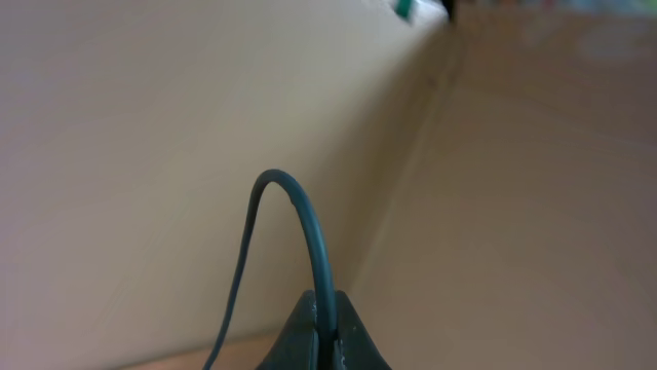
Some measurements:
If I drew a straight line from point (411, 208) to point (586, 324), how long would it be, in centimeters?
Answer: 34.4 centimeters
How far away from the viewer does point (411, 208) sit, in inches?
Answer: 28.1 inches
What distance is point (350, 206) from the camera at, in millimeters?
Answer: 739 millimeters
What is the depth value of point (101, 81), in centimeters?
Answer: 40.8 centimeters
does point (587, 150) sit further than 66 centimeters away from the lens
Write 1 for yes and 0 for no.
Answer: 0
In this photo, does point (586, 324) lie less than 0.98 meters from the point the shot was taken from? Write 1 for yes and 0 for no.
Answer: 1
